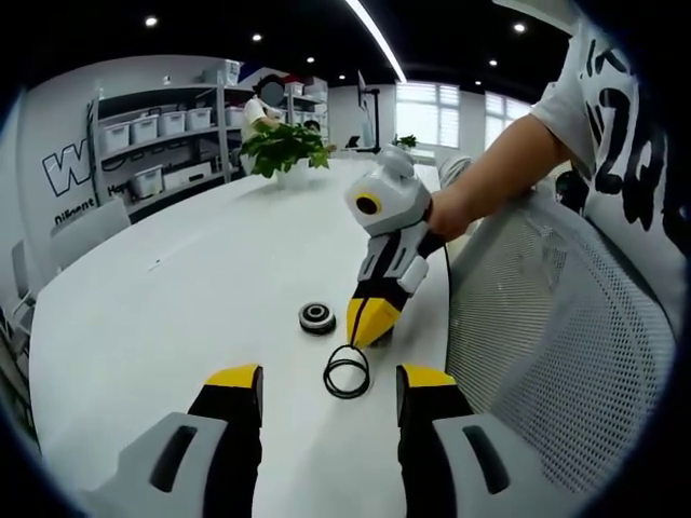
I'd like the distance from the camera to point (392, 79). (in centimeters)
389.0cm

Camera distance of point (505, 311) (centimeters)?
20.7cm

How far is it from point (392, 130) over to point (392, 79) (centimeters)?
133.1cm

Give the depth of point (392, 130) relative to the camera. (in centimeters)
445.3cm

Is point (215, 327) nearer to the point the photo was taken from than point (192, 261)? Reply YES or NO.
YES

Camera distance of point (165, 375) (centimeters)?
18.5cm

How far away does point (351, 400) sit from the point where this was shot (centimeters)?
18.3cm

